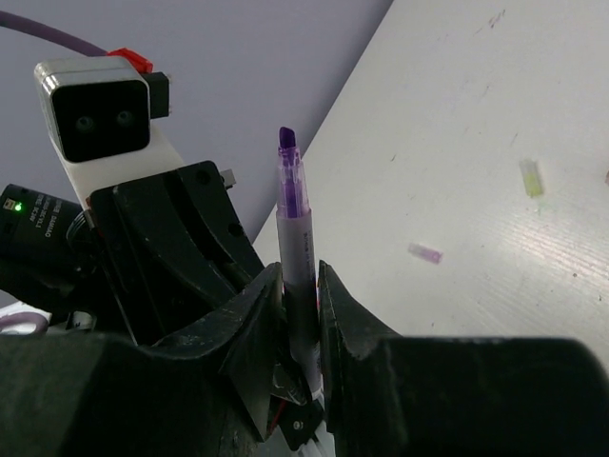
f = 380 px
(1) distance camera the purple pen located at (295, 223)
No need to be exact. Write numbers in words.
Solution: Five inches.
